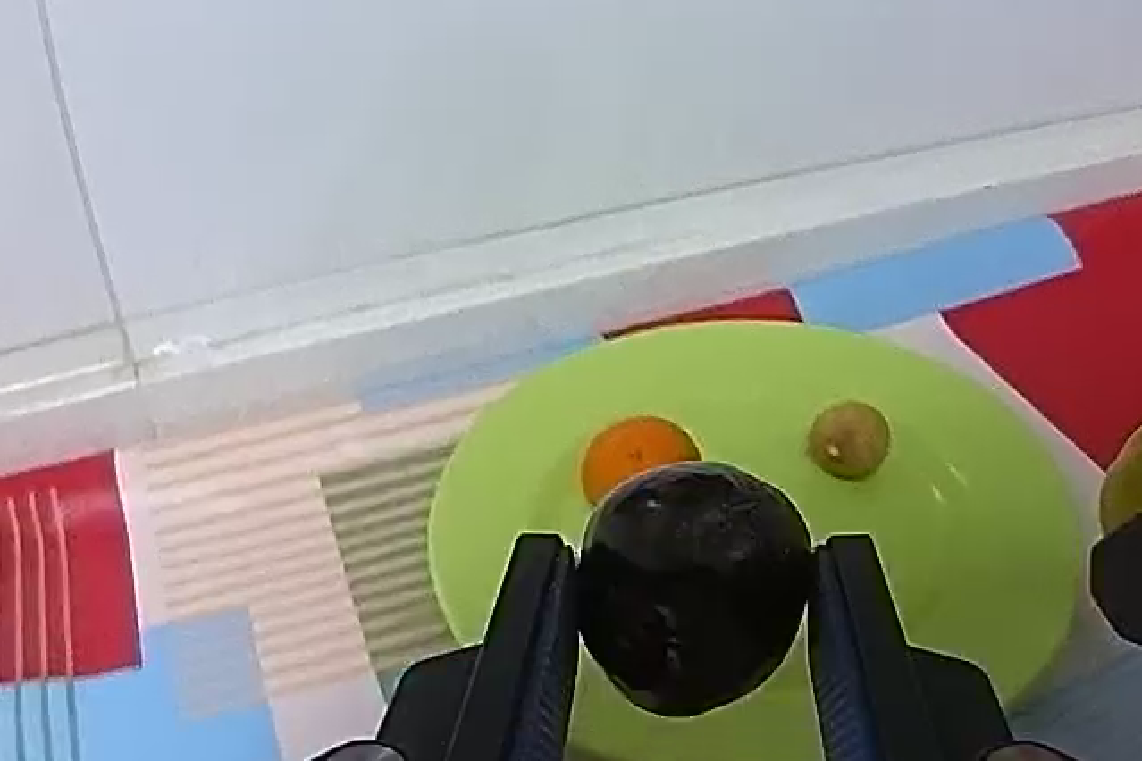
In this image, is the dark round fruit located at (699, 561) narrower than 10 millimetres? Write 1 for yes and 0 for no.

0

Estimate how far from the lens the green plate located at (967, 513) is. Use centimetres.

The green plate located at (967, 513) appears at a camera distance of 37.4 centimetres.

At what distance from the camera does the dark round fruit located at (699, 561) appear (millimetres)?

The distance between the lens and the dark round fruit located at (699, 561) is 108 millimetres.

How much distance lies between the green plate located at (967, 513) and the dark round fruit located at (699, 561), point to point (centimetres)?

A straight line from the green plate located at (967, 513) to the dark round fruit located at (699, 561) would be 28.8 centimetres long.

